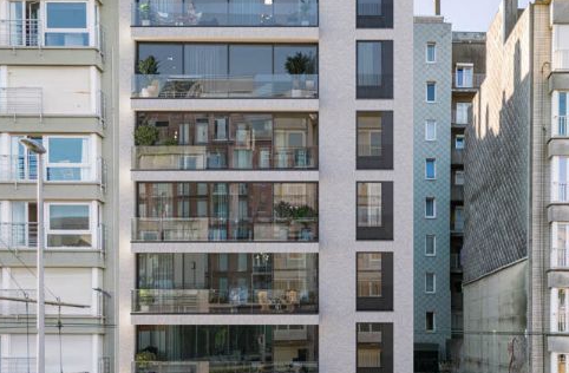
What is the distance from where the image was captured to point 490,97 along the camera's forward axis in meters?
37.2

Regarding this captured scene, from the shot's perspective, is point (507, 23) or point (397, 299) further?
point (507, 23)

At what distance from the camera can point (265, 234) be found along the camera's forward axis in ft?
96.9

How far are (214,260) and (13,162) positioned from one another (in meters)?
8.38

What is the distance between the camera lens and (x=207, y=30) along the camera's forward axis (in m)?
30.1

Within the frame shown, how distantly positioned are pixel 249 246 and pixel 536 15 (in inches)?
538

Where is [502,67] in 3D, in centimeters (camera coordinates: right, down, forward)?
(967, -528, 3429)

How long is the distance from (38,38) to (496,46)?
787 inches

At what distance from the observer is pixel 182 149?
30147mm

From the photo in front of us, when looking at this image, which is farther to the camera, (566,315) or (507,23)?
(507,23)

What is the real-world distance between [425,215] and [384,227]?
1875cm

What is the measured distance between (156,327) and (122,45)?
10.9 meters

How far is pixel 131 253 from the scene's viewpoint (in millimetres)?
30074

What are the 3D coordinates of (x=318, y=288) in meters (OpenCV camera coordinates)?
(1.27, 3.86, 29.44)

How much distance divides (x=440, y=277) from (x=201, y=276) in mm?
21296

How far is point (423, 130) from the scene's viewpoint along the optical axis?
157 feet

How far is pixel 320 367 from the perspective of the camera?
29142 mm

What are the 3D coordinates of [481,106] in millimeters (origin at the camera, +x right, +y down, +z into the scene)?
(10178, -4136, 40015)

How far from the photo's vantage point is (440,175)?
155ft

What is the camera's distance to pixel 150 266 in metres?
30.3
